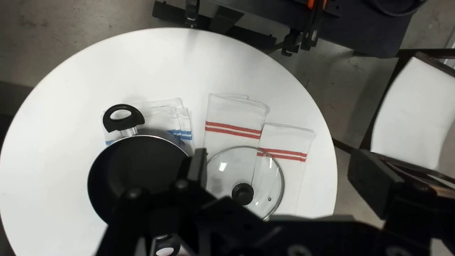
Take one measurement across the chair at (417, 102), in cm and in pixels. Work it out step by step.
Real size ≈ 48.5 cm
Edges: (397, 160), (436, 49)
Size in the image = √((436 − 397)² + (160 − 49)²) = 118 px
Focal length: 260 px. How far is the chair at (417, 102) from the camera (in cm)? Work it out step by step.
Depth = focal length × real size / size in the image = 260 × 48.5 / 118 = 106.9 cm
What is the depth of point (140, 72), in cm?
64.9
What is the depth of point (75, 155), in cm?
67.5
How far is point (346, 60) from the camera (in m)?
1.531
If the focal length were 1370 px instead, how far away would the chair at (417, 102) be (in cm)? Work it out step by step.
Depth = focal length × real size / size in the image = 1370 × 48.5 / 118 = 563.1 cm
